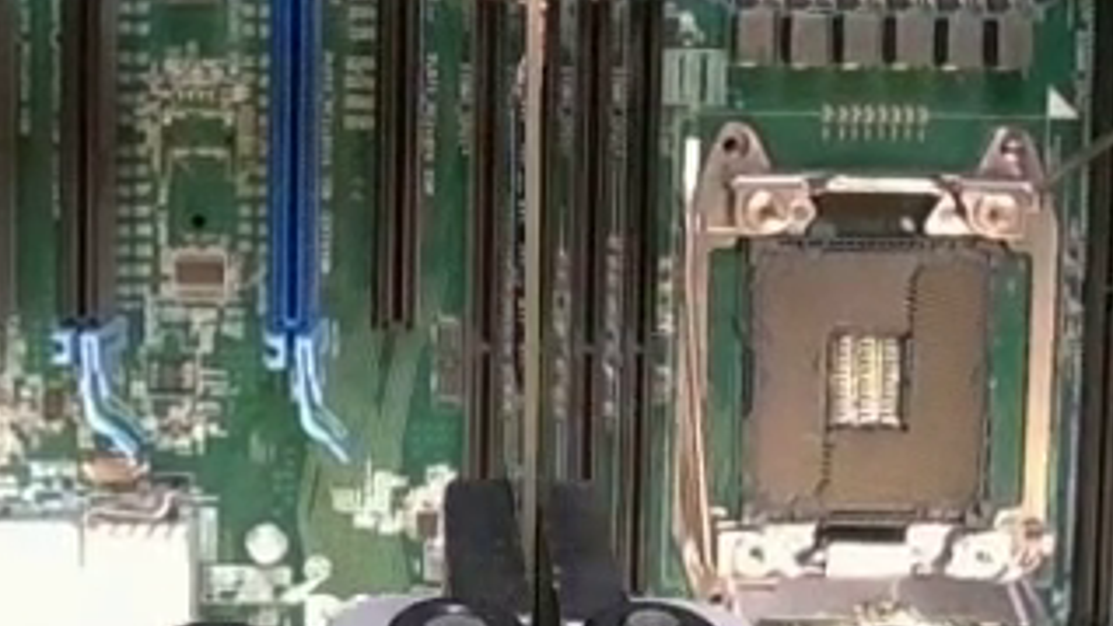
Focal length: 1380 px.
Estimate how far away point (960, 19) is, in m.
0.269
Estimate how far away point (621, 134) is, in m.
0.272
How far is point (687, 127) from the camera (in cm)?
27.4
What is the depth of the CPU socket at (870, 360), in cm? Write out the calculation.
Real size ≈ 8.6 cm
Edge pixels: (865, 605), (875, 175)
Size in the image = √((875 - 865)² + (605 - 175)²) = 430 px
Distance from the camera = focal length · real size / size in the image = 1380 · 8.6 / 430 = 27.6 cm
